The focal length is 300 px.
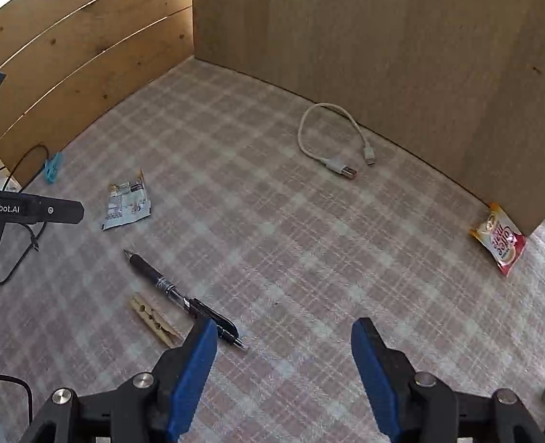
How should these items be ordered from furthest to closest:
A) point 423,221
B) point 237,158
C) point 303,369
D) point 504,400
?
point 237,158, point 423,221, point 303,369, point 504,400

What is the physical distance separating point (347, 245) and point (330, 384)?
11.2 cm

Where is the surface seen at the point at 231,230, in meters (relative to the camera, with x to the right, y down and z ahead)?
(-0.036, 0.008, 0.257)

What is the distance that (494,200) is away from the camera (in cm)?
23.5

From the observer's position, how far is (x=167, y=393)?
69 mm

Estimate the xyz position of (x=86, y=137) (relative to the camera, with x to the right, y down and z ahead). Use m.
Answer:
(-0.277, -0.131, 0.367)

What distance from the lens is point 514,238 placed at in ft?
0.724

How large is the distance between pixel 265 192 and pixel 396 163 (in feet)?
0.445

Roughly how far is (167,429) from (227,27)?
1.434ft

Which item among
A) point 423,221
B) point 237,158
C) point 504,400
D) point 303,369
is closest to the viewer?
point 504,400

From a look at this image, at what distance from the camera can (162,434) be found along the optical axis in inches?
2.28

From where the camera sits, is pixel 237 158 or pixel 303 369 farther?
pixel 237 158

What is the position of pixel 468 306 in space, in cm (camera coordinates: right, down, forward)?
(16.2, 6.7, 19.9)

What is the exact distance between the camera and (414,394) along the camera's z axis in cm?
6.5

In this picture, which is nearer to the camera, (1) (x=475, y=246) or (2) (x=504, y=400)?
(2) (x=504, y=400)

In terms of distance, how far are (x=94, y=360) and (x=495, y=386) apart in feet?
1.117

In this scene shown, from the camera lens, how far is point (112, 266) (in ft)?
0.819

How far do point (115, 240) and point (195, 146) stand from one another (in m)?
0.134

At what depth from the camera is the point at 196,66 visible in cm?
42.3

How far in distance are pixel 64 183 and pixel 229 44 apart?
29.4cm

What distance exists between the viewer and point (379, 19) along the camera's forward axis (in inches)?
8.59

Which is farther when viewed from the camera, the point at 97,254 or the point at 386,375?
the point at 97,254

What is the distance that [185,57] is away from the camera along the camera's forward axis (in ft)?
1.445
